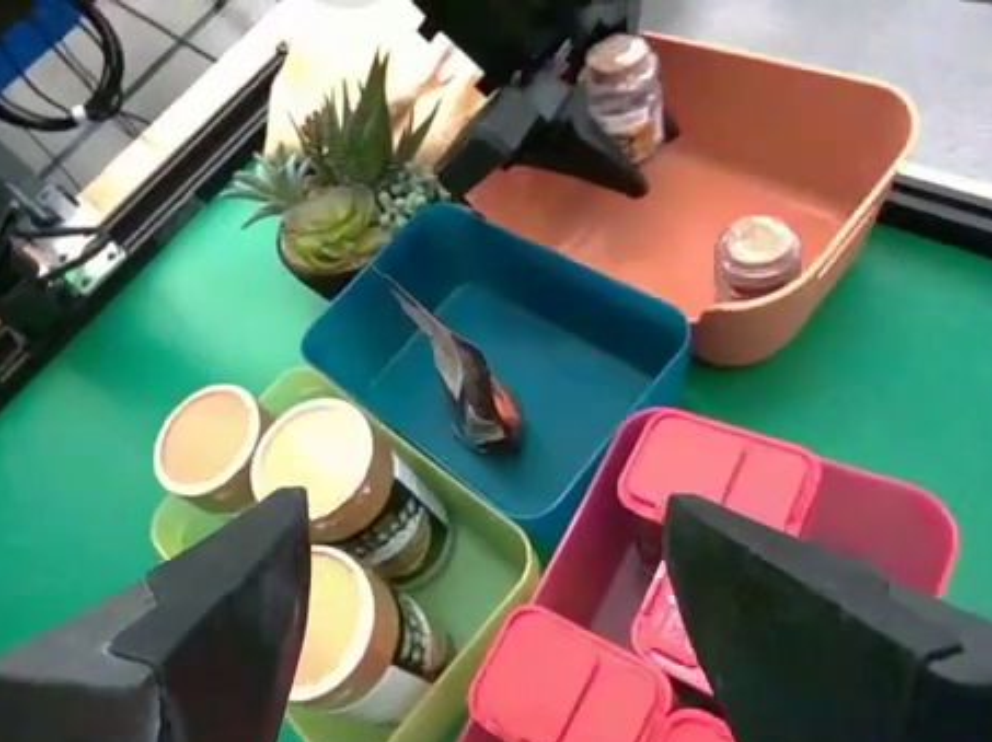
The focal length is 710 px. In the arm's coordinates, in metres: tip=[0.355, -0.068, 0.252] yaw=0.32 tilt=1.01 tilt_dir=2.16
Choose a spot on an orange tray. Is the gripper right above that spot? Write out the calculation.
Orange tray: at (798, 132)
Going straight down, the gripper lands at: (648, 708)
Error right in the image ≈ 0.124 m
Error up in the image ≈ 0.289 m
Image right, in the arm's axes = (cos(yaw), sin(yaw)) = (cos(0.32), sin(0.32)) = (0.949, 0.315)
Image up, in the arm's axes = (-sin(yaw), cos(yaw)) = (-0.315, 0.949)
Move = error right × image right + error up × image up = 0.124 × (0.949, 0.315) + 0.289 × (-0.315, 0.949) = (0.027, 0.313) m
Target = tip + move = (0.355, -0.068) + (0.027, 0.313) = (0.382, 0.245) m
Length of the move = √(0.027² + 0.313²) = 0.314 m
Lined up (within 0.02 m)? 0.314 ≥ 0.02, so no
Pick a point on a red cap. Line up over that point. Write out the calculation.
Red cap: at (570, 699)
Going straight down, the gripper lands at: (648, 708)
Error right in the image ≈ -0.026 m
Error up in the image ≈ 0.005 m
Image right, in the arm's axes = (cos(yaw), sin(yaw)) = (cos(0.32), sin(0.32)) = (0.949, 0.315)
Image up, in the arm's axes = (-sin(yaw), cos(yaw)) = (-0.315, 0.949)
Move = error right × image right + error up × image up = -0.026 × (0.949, 0.315) + 0.005 × (-0.315, 0.949) = (-0.026, -0.003) m
Target = tip + move = (0.355, -0.068) + (-0.026, -0.003) = (0.329, -0.071) m
Length of the move = √((-0.026)² + (-0.003)²) = 0.026 m
Lined up already (within 0.02 m)? 0.026 ≥ 0.02, so no
